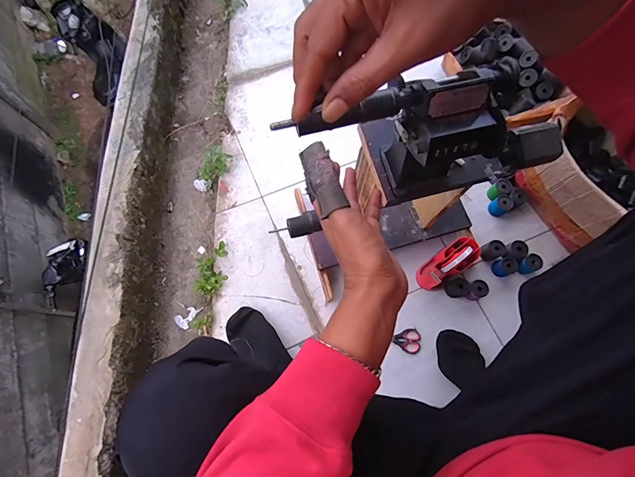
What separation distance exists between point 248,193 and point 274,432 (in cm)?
74.1

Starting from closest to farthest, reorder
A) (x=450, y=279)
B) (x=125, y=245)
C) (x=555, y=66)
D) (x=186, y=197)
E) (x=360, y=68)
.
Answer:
(x=360, y=68) < (x=555, y=66) < (x=125, y=245) < (x=450, y=279) < (x=186, y=197)

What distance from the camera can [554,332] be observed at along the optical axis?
0.428 meters

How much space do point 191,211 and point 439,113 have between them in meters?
0.773

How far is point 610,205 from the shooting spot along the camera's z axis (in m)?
0.708

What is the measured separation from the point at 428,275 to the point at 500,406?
40.6cm

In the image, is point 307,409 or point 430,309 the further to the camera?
point 430,309

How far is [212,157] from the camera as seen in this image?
3.001 feet

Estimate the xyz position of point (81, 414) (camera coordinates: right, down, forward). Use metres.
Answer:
(-0.456, 0.340, 0.649)

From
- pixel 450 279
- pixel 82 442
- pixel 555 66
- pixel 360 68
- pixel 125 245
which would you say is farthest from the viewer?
pixel 450 279

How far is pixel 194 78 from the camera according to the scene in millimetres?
1109

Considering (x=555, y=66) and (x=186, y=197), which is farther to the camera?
(x=186, y=197)

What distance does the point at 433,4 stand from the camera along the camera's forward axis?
18.6 centimetres

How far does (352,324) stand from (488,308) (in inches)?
27.42

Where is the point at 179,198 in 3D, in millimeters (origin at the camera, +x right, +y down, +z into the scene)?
(-397, -116, 966)

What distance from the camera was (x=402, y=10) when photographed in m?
0.194

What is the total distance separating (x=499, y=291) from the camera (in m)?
0.866

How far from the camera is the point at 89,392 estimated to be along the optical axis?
2.184ft

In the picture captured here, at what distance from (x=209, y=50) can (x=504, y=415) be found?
1279 mm

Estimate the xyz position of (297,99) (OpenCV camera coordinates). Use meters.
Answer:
(-0.015, -0.103, 0.249)

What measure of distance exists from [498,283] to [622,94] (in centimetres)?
70.5

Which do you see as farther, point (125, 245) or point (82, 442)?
point (125, 245)

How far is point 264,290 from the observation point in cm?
85.1
